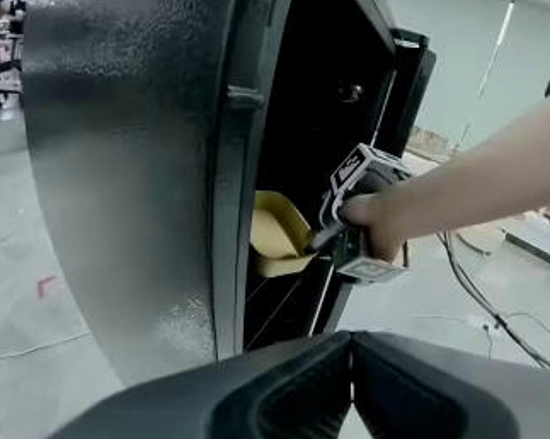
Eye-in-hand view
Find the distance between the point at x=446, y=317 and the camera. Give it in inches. roughly 46.4 inches
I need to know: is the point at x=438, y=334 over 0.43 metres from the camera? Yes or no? yes
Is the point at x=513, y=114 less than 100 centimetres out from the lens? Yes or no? no
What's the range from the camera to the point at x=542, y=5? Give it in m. roughly 1.227 metres
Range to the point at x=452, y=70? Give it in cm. roughly 215.5 centimetres
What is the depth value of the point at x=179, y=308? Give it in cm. roughly 14.3 centimetres
